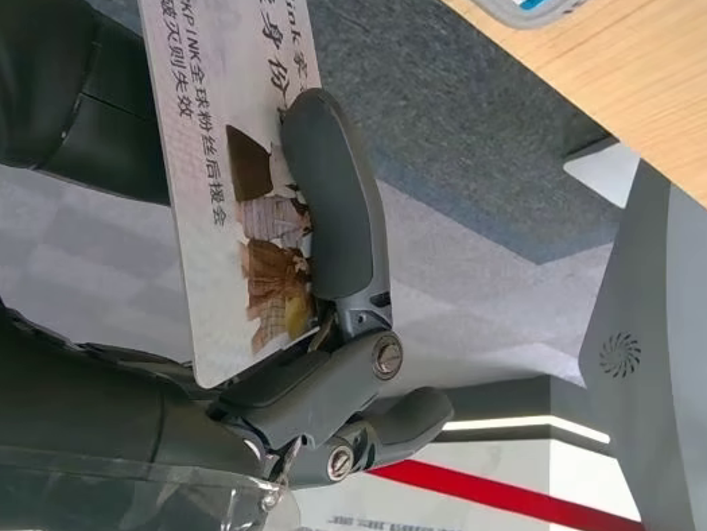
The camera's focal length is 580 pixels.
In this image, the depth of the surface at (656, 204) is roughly 122 centimetres.
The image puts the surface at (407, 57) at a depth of 123 centimetres.
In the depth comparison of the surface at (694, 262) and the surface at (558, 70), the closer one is the surface at (558, 70).
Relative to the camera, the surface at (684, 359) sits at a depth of 112 centimetres.
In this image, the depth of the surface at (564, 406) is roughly 322 centimetres.
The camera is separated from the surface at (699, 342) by 116 centimetres.
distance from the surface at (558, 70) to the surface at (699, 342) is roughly 116 centimetres
